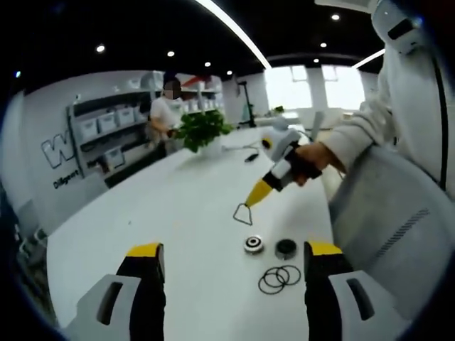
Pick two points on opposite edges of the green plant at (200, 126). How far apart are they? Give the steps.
True span ≈ 28.0 cm
Endpoints: (180, 138), (221, 115)
Span in pixels = sqrt((221 - 180)^2 + (138 - 115)^2) = 47 px
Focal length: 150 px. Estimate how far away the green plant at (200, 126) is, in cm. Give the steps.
Distance = focal length * true span / span in pixels = 150 * 28.0 / 47 = 89.4 cm
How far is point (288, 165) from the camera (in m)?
0.237
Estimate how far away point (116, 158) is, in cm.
178.7
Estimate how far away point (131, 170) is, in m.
2.310
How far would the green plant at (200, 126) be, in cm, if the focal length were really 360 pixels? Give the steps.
Distance = focal length * true span / span in pixels = 360 * 28.0 / 47 = 214.5 cm
